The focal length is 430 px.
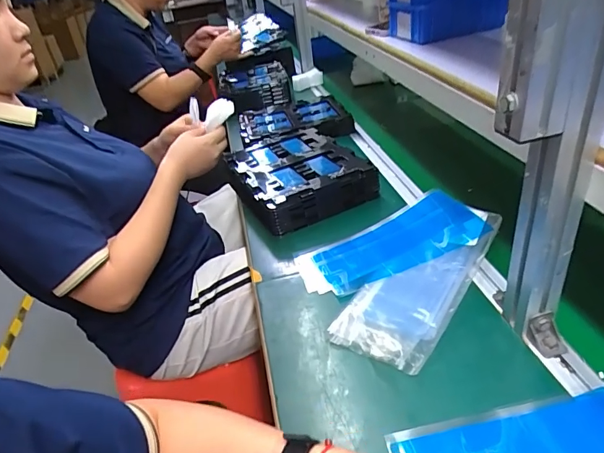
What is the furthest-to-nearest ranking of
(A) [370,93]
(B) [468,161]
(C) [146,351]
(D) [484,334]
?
1. (A) [370,93]
2. (B) [468,161]
3. (C) [146,351]
4. (D) [484,334]

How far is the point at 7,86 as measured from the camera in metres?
0.630

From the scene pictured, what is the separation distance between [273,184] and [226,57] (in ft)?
2.839

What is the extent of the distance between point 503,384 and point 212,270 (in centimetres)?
51.8

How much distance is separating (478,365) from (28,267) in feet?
1.926

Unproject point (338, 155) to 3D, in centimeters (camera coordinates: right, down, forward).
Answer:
(7.2, -14.0, 84.0)

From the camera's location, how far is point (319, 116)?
1101 mm

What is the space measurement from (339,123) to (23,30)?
0.643 metres

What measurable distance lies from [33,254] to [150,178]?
22.4cm

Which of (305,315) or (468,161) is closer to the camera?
(305,315)

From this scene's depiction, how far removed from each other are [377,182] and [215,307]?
369mm

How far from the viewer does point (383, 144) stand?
107.7 centimetres

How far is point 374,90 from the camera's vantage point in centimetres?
134.5

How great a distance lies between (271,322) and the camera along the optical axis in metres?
0.573

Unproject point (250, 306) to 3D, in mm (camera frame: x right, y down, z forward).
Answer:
(-94, 146, 777)

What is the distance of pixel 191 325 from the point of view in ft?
2.505

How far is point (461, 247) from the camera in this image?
2.024 feet

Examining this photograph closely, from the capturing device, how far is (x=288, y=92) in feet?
4.031

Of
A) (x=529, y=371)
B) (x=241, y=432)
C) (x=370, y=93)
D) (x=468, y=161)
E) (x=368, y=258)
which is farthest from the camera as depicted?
(x=370, y=93)

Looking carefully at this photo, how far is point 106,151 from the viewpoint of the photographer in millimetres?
750

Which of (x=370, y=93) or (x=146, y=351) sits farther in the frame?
(x=370, y=93)

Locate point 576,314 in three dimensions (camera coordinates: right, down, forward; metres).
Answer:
(0.440, 0.140, 0.680)

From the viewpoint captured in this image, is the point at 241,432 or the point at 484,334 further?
the point at 484,334
